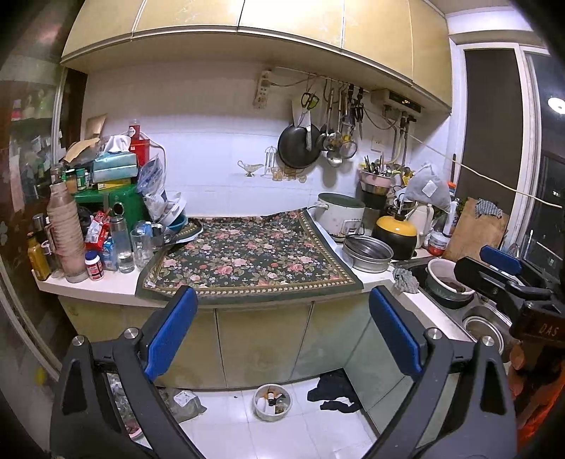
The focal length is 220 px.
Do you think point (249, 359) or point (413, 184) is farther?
point (413, 184)

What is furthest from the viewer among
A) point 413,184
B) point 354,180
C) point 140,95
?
point 354,180

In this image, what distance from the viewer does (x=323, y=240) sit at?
95.4 centimetres

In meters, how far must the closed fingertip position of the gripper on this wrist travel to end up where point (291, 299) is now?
0.53

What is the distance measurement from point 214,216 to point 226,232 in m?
0.13

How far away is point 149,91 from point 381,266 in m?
1.23

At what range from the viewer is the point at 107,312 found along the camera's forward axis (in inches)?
19.34

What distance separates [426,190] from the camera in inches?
34.60

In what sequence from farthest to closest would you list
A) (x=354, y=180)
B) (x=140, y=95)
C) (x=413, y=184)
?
1. (x=354, y=180)
2. (x=413, y=184)
3. (x=140, y=95)

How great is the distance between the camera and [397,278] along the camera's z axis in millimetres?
716

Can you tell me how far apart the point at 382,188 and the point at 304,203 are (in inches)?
16.61

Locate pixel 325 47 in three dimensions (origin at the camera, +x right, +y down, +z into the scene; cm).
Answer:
(15.2, -64.9, 56.8)

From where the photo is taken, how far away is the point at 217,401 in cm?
78.9

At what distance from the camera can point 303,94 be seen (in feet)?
2.73

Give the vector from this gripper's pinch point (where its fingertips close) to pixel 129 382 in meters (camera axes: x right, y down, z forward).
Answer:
(-0.052, 0.018, -0.086)

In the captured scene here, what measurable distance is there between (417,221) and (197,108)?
46.48 inches

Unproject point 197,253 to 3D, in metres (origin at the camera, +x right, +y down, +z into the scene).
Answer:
(-0.316, 0.095, 0.751)

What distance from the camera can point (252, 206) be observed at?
105.9 cm

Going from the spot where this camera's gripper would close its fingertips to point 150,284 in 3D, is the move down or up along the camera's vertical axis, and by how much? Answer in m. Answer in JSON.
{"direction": "down", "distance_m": 0.126}

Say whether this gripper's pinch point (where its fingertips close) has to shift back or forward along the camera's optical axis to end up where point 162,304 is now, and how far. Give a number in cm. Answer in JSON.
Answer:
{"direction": "forward", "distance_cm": 39.5}

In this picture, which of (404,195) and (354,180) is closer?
(404,195)

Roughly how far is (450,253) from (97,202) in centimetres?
157.8

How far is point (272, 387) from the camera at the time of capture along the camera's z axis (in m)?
0.81

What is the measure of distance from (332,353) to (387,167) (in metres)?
1.02

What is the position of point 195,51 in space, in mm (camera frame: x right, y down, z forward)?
(-356, -714, 603)

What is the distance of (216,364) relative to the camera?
0.72m

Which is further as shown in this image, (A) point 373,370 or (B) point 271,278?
(A) point 373,370
